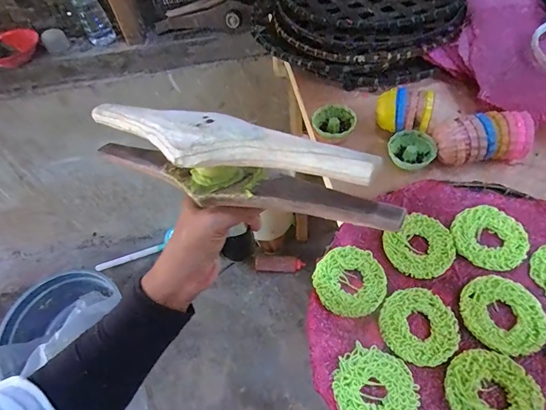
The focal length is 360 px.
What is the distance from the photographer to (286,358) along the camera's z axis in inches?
48.18

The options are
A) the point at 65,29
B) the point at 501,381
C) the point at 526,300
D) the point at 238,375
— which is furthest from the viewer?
the point at 238,375

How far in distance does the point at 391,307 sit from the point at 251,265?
3.496ft

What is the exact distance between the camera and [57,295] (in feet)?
4.352

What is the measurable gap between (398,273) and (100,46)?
0.970 m

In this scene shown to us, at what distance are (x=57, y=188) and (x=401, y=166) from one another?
1.206 m

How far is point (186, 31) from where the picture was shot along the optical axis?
95.9cm

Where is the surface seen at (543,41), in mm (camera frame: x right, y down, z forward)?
(444, -269, 589)

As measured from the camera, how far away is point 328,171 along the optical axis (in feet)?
0.765

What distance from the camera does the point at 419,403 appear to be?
341 millimetres

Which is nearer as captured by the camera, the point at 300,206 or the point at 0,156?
the point at 300,206

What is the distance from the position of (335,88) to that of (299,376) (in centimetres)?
97.1

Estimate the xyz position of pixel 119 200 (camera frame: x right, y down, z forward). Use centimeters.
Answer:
(-57.7, -1.8, 136.9)

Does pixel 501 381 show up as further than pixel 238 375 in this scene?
No

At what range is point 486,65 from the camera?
547 mm

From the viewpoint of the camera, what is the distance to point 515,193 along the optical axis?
1.455 ft

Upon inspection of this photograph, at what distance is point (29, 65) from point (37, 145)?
0.238m

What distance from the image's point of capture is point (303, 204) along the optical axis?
26.8 cm

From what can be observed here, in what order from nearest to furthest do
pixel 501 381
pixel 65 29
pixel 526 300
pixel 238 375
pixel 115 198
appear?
pixel 501 381
pixel 526 300
pixel 65 29
pixel 238 375
pixel 115 198

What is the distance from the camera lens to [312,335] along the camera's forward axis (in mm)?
381

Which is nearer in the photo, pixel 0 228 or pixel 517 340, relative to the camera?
pixel 517 340

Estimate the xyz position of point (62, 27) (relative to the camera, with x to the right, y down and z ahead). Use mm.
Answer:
(-586, -495, 1017)

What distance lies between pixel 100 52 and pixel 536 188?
3.293ft
